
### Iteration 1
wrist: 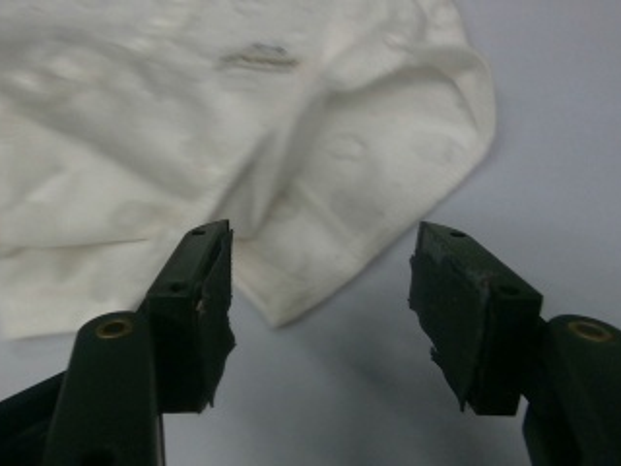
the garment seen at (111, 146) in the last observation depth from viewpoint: 14.0 cm

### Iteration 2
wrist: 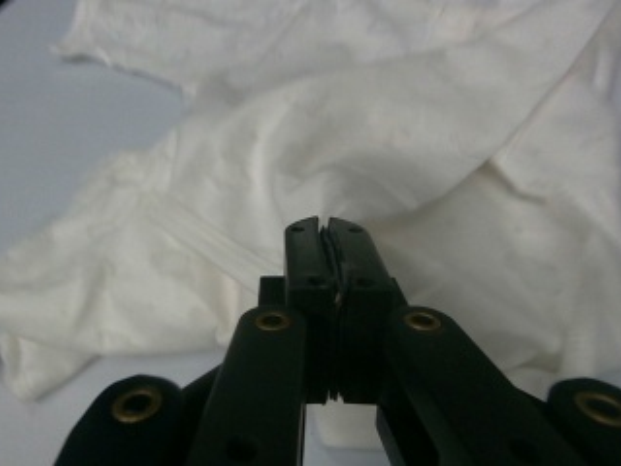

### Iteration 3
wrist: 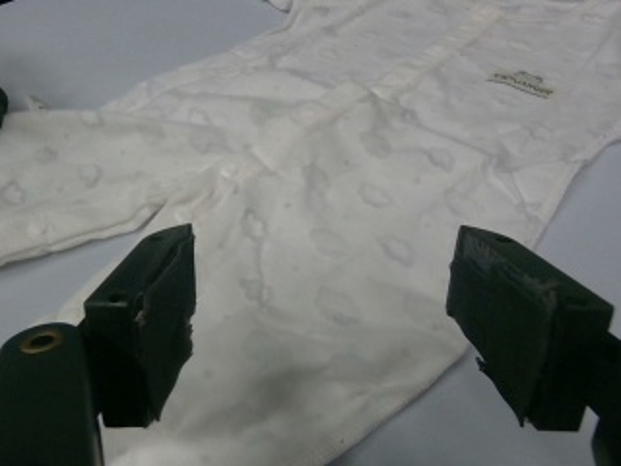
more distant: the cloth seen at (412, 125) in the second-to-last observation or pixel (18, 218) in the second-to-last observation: pixel (18, 218) in the second-to-last observation
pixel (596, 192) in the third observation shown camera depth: 21.7 cm
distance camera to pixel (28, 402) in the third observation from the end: 5.9 cm
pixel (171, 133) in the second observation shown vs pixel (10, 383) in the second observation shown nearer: pixel (10, 383) in the second observation shown
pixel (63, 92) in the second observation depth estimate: 29.2 cm
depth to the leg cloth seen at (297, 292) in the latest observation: 18.8 cm
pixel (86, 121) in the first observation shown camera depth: 14.5 cm
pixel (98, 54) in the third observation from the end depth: 17.2 cm
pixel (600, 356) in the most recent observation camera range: 7.2 cm
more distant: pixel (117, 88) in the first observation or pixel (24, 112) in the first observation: pixel (117, 88) in the first observation
